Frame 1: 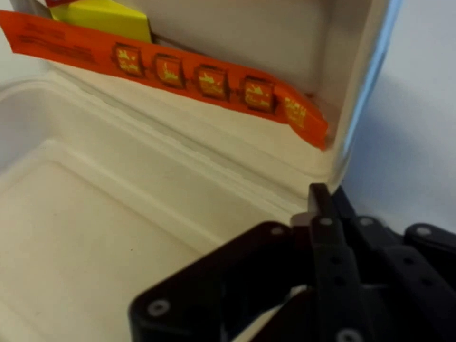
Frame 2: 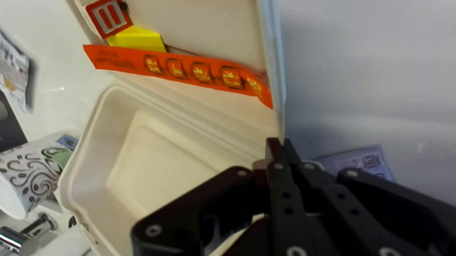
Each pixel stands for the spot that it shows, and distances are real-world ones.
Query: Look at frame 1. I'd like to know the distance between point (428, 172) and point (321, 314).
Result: Around 17.2cm
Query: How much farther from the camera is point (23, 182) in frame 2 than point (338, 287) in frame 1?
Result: 23.6cm
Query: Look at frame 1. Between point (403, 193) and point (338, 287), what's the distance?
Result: Around 15.9cm
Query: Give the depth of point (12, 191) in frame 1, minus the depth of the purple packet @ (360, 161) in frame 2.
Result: 7.0cm
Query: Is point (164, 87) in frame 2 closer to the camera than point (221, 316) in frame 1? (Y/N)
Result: N
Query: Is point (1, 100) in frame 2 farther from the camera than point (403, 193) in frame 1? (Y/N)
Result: Y
